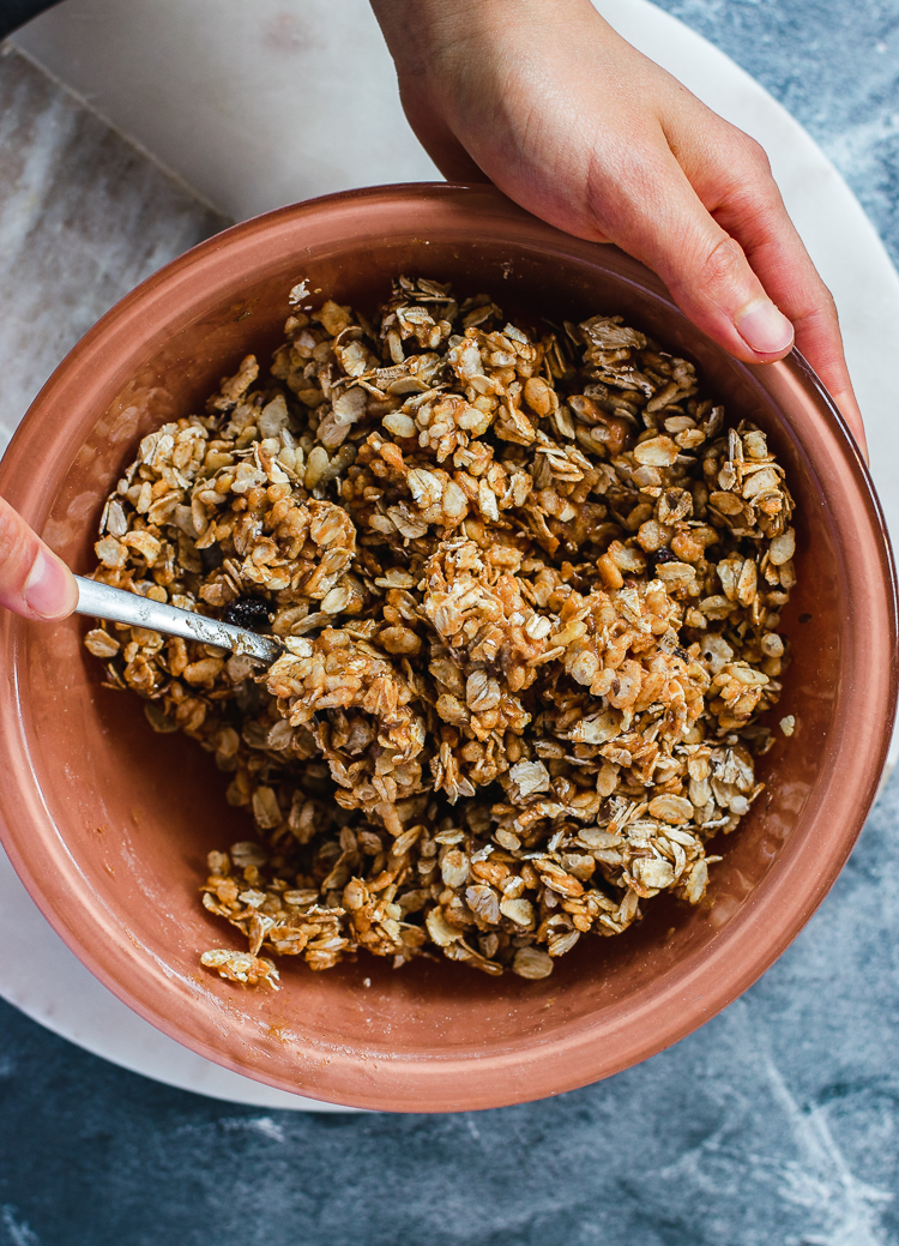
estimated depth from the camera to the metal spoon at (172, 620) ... 33.3 cm
